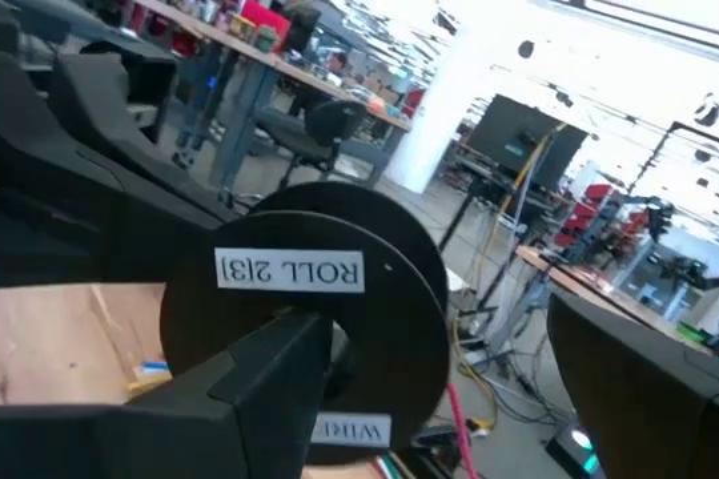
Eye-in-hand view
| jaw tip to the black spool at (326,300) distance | 32 millimetres |
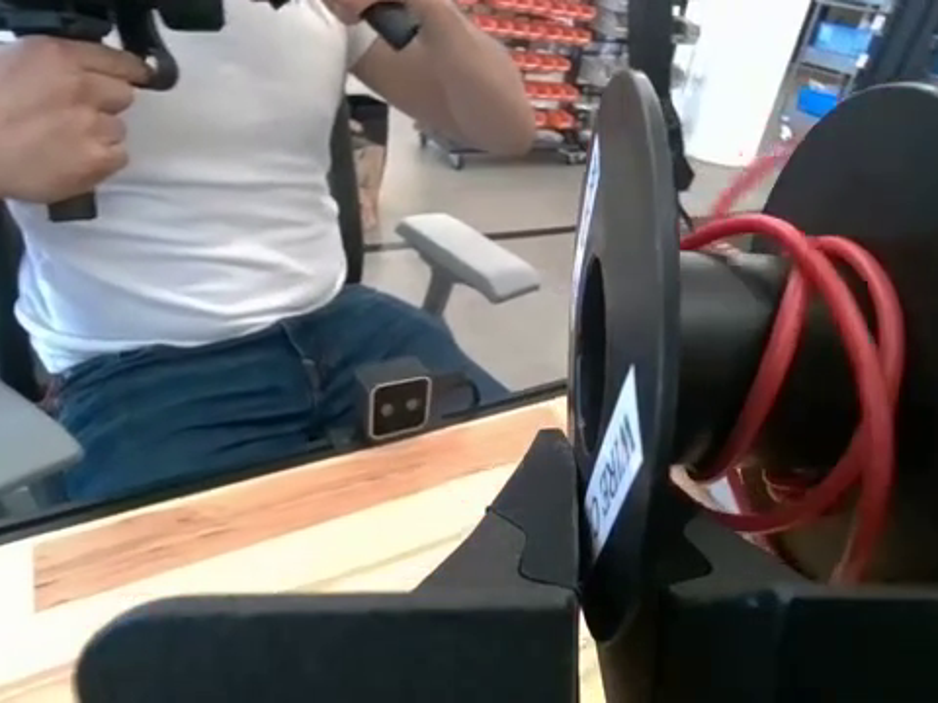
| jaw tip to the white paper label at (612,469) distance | 31 millimetres |
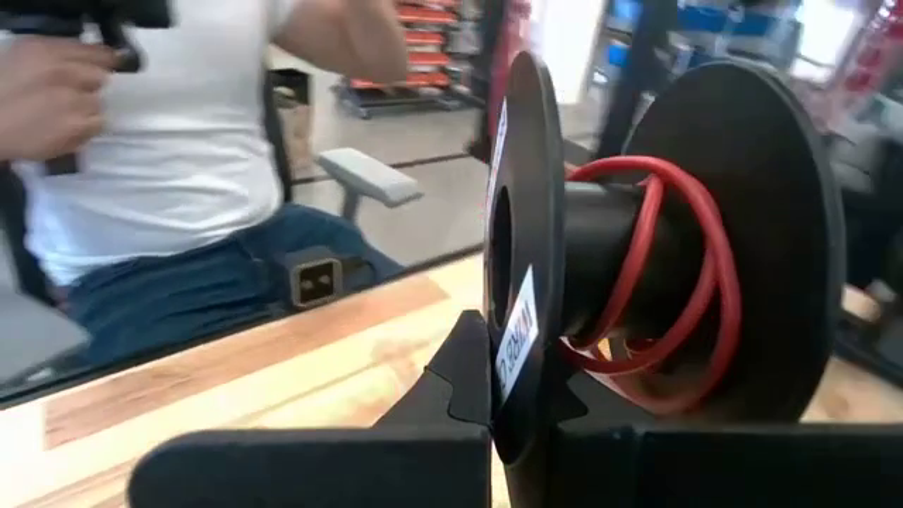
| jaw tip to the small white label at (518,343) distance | 31 millimetres |
